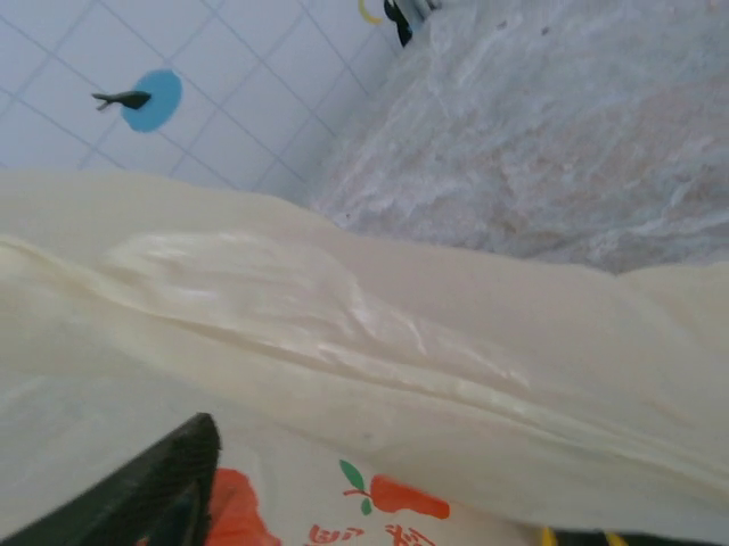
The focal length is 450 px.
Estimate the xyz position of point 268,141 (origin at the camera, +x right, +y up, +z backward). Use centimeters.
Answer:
(-14.3, 18.7, -63.1)

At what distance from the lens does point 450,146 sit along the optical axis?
45.9cm

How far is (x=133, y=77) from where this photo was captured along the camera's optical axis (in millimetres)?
515

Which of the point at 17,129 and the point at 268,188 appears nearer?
the point at 17,129

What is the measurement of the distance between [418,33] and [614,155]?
0.403 meters

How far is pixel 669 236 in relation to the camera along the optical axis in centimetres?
28.1

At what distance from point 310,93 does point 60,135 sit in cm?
31.7

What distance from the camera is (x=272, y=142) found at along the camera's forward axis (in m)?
0.635

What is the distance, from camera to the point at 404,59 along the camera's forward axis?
0.612 m

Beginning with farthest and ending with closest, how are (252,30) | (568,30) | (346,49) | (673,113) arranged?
(346,49) → (252,30) → (568,30) → (673,113)

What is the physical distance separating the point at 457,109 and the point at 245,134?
0.967ft

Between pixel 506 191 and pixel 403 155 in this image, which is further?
pixel 403 155

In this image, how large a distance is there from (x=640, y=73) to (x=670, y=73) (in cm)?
2.3

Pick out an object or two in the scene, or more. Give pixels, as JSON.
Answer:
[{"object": "bag", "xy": [376, 341]}]

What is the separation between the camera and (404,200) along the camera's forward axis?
0.458m

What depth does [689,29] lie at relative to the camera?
0.352 metres

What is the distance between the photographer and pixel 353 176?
1.775 feet

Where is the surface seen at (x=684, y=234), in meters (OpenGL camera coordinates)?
(0.197, 0.024, -0.276)
